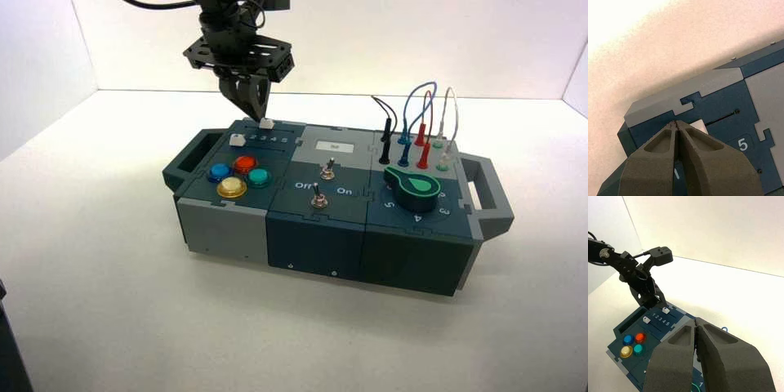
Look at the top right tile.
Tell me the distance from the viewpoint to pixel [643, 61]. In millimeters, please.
The camera sees pixel [643, 61] at a depth of 230 millimeters.
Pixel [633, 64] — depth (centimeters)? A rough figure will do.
Along the camera's viewing axis, pixel [633, 64] is 23 centimeters out.
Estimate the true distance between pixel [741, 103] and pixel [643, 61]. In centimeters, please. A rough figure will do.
The distance of pixel [741, 103] from pixel [643, 61] is about 12 centimeters.
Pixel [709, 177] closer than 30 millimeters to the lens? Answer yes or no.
No
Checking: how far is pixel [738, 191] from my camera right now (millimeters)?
Seen from the camera, pixel [738, 191] lies at a depth of 72 millimeters.
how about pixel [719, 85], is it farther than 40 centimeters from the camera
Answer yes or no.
No
